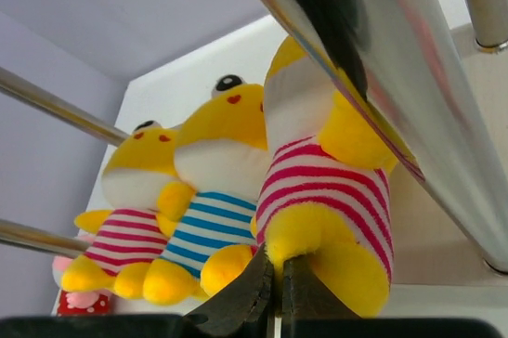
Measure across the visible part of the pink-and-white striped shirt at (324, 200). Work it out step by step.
True size ≈ 5.8 cm
Endpoints: (265, 183), (390, 219)
Apparent size = √((390 − 265)² + (219 − 183)²) = 130 px
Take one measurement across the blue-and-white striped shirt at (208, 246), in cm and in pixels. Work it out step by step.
True size ≈ 6.5 cm
Endpoints: (193, 275), (236, 198)
Apparent size = √((236 − 193)² + (275 − 198)²) = 88 px
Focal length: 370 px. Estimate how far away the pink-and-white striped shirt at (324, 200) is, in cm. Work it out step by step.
Depth = focal length × true size ÷ apparent size = 370 × 5.8 ÷ 130 = 16.5 cm
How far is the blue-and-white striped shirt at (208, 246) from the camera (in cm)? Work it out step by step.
Depth = focal length × true size ÷ apparent size = 370 × 6.5 ÷ 88 = 27.3 cm
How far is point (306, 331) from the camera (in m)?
0.033
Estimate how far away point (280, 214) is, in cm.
13.5
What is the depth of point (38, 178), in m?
0.688
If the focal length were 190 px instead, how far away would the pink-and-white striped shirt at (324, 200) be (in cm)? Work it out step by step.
Depth = focal length × true size ÷ apparent size = 190 × 5.8 ÷ 130 = 8.5 cm
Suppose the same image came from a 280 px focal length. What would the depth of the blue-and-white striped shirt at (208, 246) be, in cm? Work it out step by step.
Depth = focal length × true size ÷ apparent size = 280 × 6.5 ÷ 88 = 20.7 cm
